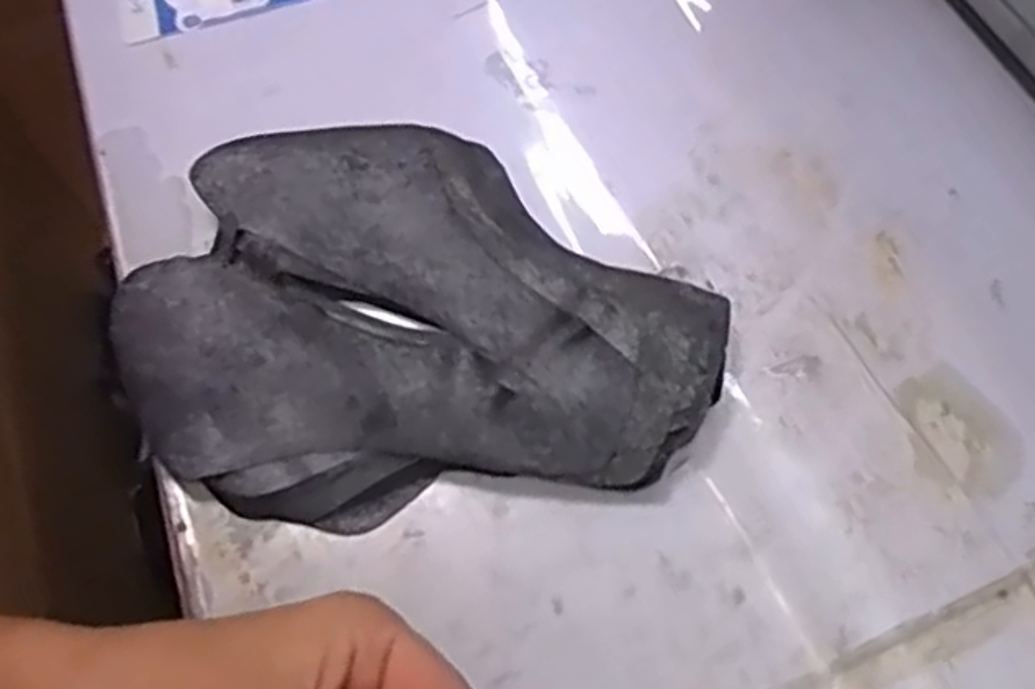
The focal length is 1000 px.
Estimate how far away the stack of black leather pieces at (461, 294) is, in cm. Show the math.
Endpoints: (112, 346), (728, 305)
Actual size ≈ 28.2 cm
Size in the image = √((728 - 112)² + (346 - 305)²) = 617 px
Distance from the camera = focal length · actual size / size in the image = 1000 · 28.2 / 617 = 45.7 cm
